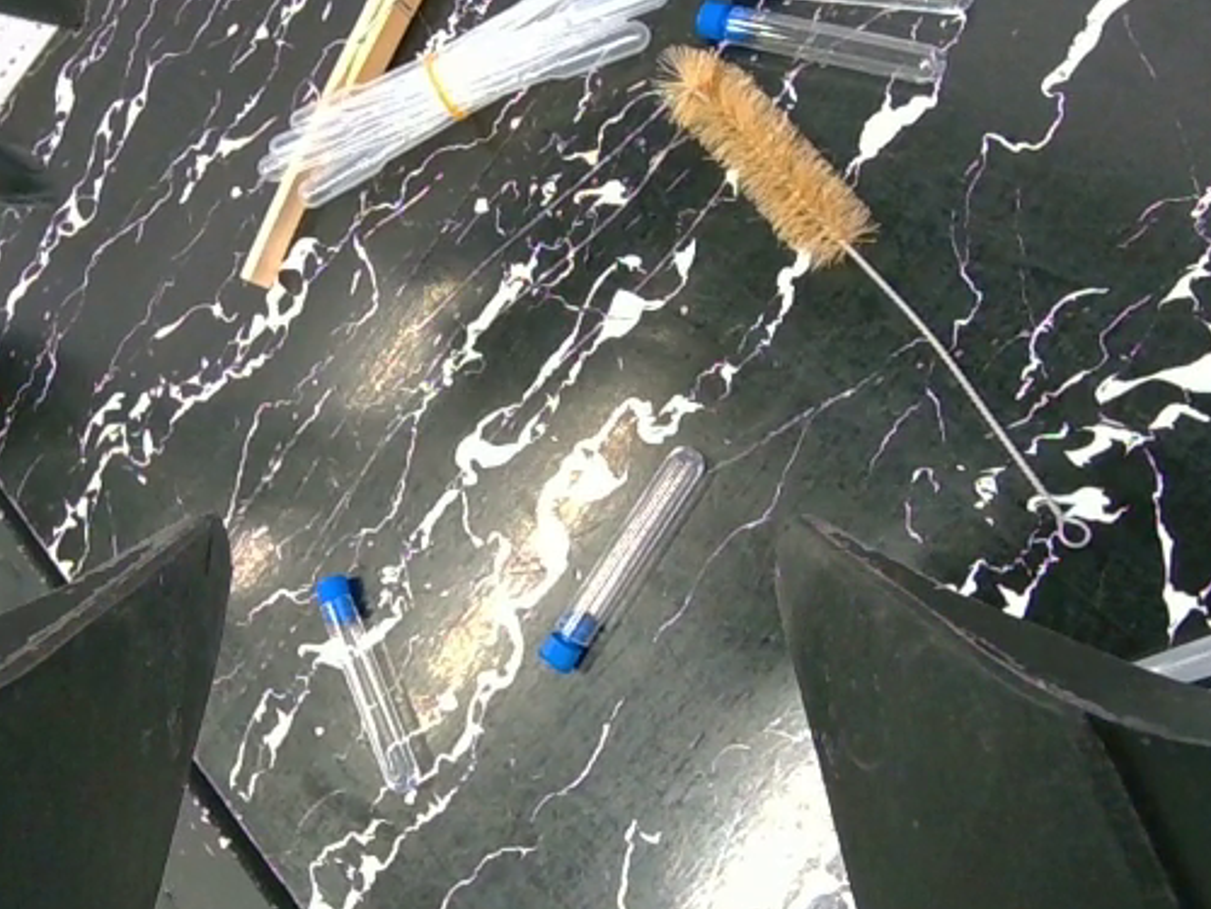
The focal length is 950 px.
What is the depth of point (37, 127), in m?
0.531
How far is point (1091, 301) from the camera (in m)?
0.280
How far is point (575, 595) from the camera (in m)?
0.332
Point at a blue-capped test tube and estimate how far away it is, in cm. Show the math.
Position in the image: (672, 493)
Edges: (556, 667), (698, 453)
Span in pixels = √((698 − 556)² + (667 − 453)²) = 257 px
Real span ≈ 8.7 cm
Depth = focal length × real span ÷ span in pixels = 950 × 8.7 ÷ 257 = 32.2 cm
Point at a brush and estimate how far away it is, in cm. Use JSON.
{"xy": [720, 105], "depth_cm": 32.6}
